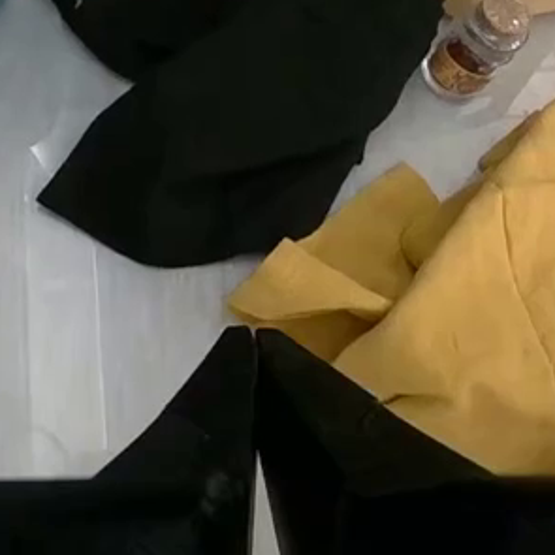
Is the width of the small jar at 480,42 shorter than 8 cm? Yes
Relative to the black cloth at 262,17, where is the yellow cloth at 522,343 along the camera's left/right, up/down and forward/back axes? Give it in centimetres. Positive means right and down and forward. [11.4, 16.3, -4.2]
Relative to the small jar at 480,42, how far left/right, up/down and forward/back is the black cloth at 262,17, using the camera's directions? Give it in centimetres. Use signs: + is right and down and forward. [-12.7, -0.3, -2.8]
